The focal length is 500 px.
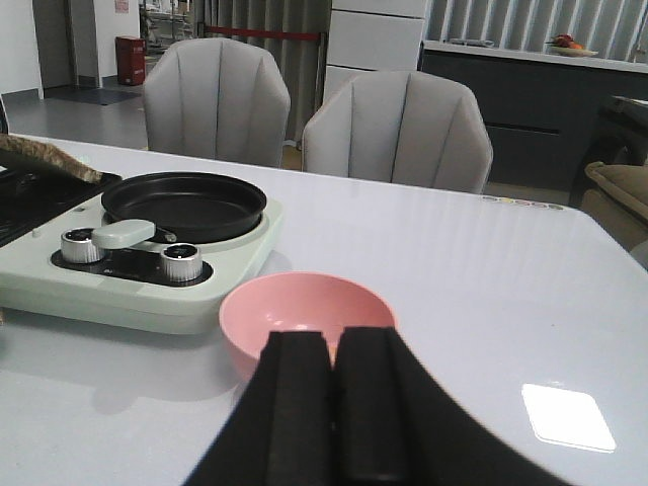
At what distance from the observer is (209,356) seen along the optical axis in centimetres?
40.7

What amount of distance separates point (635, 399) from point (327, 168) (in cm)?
97.0

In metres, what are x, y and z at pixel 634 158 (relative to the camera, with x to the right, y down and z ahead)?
(1.053, -0.245, 1.693)

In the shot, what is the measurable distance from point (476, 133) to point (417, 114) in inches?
6.78

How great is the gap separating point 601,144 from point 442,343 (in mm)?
1786

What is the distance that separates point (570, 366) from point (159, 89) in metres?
1.529

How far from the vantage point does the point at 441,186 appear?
1.269 m

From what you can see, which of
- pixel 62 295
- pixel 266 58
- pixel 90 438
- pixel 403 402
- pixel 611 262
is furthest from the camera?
pixel 266 58

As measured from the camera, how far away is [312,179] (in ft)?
2.882

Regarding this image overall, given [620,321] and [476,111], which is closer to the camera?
[620,321]

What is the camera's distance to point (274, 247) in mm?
608

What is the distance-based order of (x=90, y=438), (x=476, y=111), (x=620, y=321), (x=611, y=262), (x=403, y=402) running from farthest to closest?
(x=476, y=111) → (x=611, y=262) → (x=620, y=321) → (x=90, y=438) → (x=403, y=402)

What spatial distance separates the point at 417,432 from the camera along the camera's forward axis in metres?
0.076

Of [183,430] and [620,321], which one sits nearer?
[183,430]

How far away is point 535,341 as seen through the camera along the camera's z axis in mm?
477

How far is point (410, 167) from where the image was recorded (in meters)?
1.319

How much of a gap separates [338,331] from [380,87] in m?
1.026

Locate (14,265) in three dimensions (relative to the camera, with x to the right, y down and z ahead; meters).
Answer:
(-0.243, 0.027, 0.398)

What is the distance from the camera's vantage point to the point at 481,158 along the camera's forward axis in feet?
3.886

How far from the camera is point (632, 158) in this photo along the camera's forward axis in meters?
1.702

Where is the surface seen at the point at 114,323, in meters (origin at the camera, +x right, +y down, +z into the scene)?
(-0.163, 0.073, 0.396)

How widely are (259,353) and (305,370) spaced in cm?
30.6

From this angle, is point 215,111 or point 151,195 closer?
point 151,195
